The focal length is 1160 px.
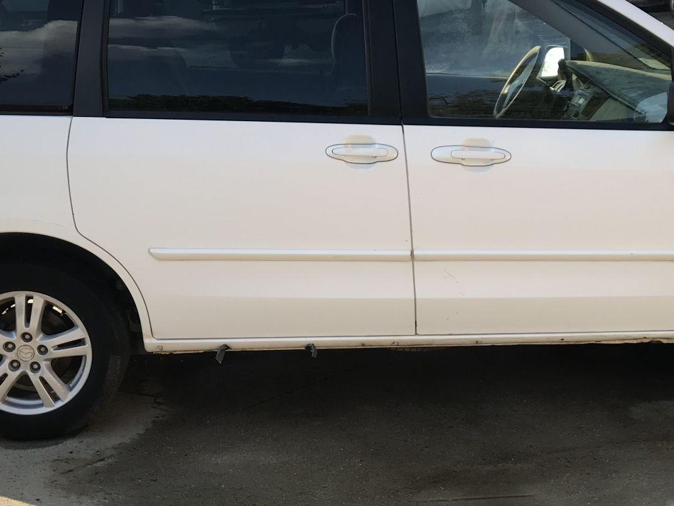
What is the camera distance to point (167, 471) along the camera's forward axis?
4409mm

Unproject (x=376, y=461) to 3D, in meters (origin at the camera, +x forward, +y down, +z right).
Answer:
(4.44, 0.80, 0.15)

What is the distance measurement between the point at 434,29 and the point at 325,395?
1.70 metres

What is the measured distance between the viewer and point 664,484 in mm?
4141

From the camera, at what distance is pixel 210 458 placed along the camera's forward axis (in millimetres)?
4510

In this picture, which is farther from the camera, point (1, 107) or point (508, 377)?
point (508, 377)

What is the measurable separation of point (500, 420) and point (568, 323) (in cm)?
56

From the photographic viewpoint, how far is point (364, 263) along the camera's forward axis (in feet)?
14.3

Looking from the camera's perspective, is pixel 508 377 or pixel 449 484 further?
pixel 508 377

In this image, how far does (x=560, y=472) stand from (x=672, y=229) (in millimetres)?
1022

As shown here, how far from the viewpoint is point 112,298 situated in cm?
452

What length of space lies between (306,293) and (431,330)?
512mm

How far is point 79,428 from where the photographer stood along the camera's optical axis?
4660 millimetres

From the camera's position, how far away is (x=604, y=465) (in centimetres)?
431

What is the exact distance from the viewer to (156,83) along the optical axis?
4318mm

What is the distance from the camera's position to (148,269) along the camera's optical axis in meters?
4.37

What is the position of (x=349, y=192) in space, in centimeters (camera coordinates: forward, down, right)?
(429, -22, 5)

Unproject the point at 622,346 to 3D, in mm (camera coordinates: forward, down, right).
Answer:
(5610, 458, 1403)

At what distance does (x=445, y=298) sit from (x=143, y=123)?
4.27 ft

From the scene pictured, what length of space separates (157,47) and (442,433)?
6.15 ft
